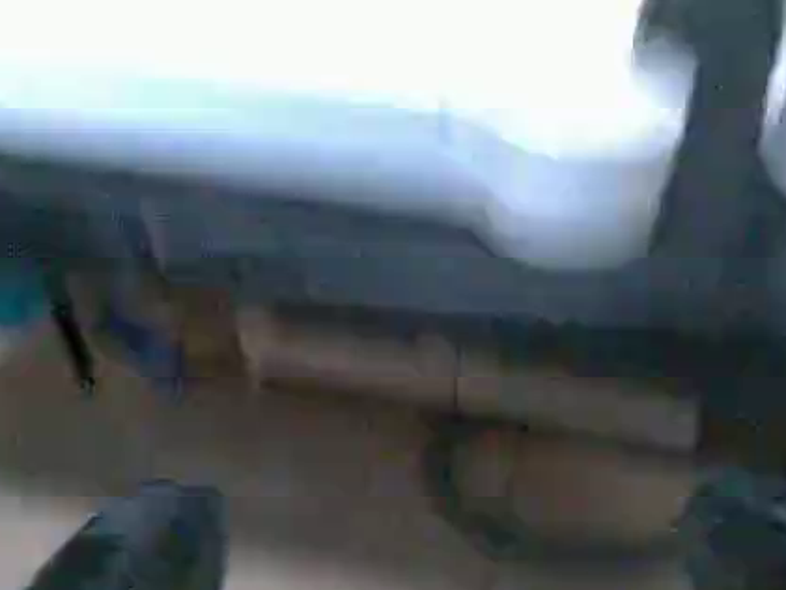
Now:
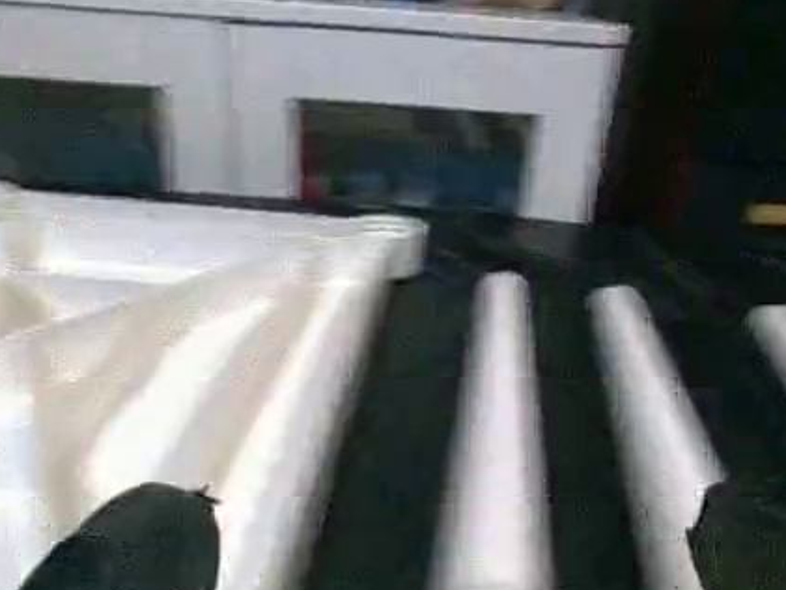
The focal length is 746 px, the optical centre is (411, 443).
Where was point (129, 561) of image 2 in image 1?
on the gripper
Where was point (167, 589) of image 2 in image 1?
on the gripper
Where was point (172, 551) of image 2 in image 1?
on the gripper
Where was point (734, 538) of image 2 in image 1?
on the gripper
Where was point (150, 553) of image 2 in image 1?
on the gripper
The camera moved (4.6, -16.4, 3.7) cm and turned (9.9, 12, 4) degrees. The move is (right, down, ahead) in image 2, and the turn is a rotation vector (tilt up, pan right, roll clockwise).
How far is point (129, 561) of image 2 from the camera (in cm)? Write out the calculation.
In image 1: it moves with the camera, so can't triangulate
Depth by eye ≈ 7.4 cm
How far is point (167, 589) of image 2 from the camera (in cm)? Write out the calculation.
In image 1: it moves with the camera, so can't triangulate
Depth by eye ≈ 8.2 cm
